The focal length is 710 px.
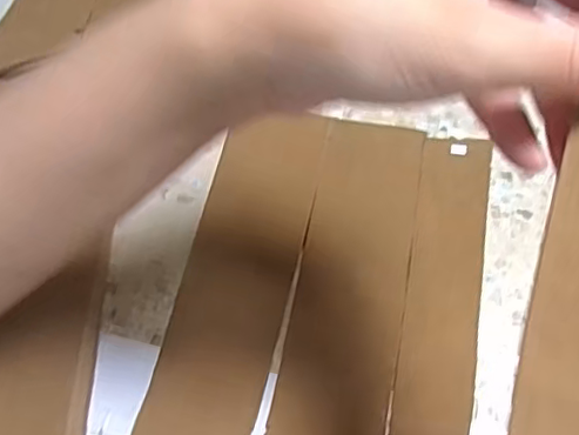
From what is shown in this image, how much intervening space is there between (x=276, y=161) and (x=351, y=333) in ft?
0.345

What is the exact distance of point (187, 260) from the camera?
0.367 metres

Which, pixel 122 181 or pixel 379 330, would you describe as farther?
pixel 379 330

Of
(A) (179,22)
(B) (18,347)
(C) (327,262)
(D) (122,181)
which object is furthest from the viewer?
(C) (327,262)

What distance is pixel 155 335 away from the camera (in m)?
0.350

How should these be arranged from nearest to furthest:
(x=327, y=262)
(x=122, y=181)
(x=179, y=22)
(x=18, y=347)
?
(x=179, y=22) < (x=122, y=181) < (x=18, y=347) < (x=327, y=262)

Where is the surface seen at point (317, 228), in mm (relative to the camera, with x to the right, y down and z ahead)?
(15, 6, 374)

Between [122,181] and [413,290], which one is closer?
[122,181]

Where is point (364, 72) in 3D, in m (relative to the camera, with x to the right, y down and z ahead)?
(0.018, -0.035, 0.174)

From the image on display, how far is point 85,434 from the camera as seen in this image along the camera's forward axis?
0.328 m

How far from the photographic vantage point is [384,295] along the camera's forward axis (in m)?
0.356

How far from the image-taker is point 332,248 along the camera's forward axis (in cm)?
36.9

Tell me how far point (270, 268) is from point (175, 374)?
0.071 metres

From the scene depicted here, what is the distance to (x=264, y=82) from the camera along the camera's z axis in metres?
0.186

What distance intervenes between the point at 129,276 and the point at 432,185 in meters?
0.167

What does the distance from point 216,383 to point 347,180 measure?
0.130 m

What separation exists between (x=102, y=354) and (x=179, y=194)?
0.306 ft

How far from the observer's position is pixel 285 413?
329 millimetres

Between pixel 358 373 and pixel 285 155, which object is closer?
pixel 358 373

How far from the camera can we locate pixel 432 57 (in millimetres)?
169

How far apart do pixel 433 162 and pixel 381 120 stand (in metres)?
0.040

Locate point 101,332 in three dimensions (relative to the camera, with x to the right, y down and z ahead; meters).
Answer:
(-0.093, 0.057, 0.352)

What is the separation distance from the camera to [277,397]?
333mm
